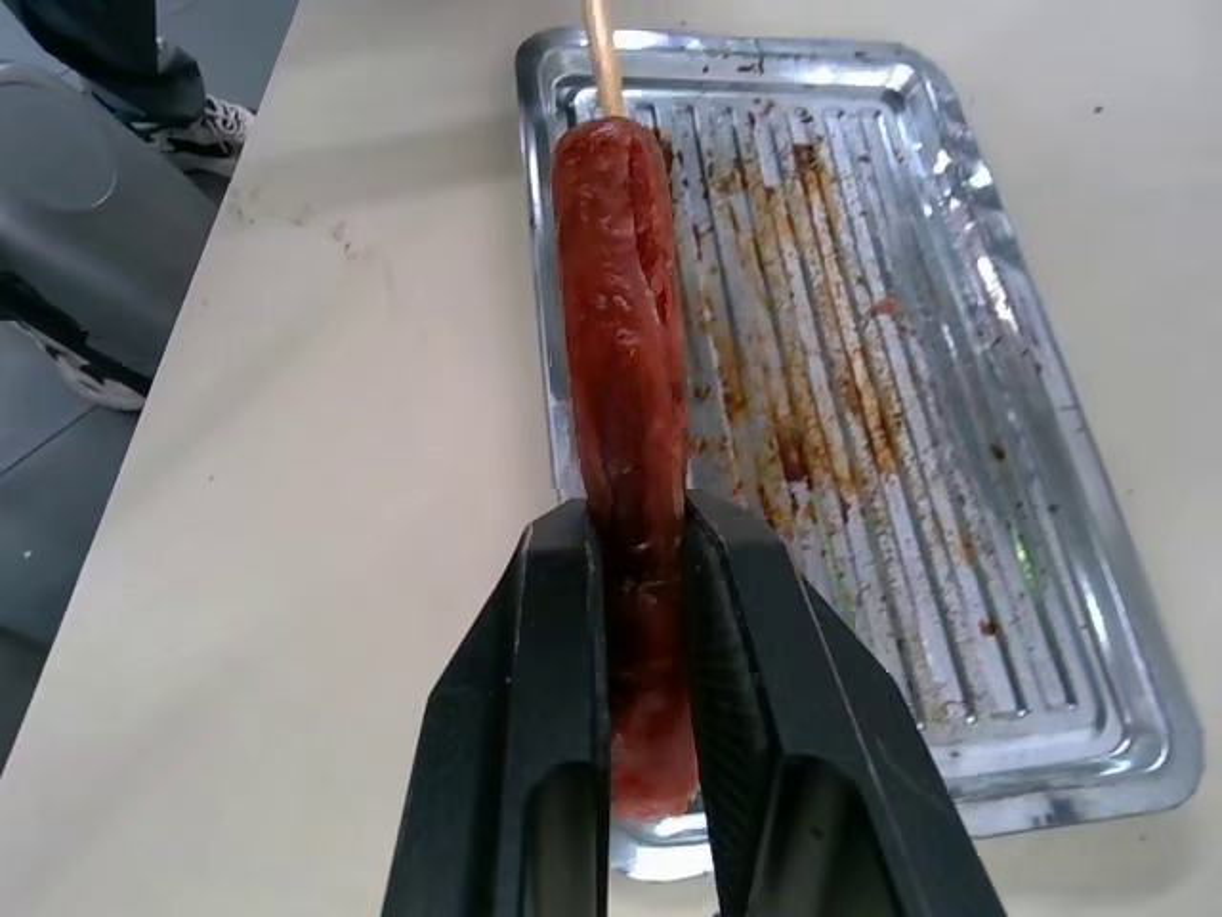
1. What is the longest dimension of the sausage?
Approximately 9.3 cm.
2. need width of the sausage
Approximately 1.2 cm.
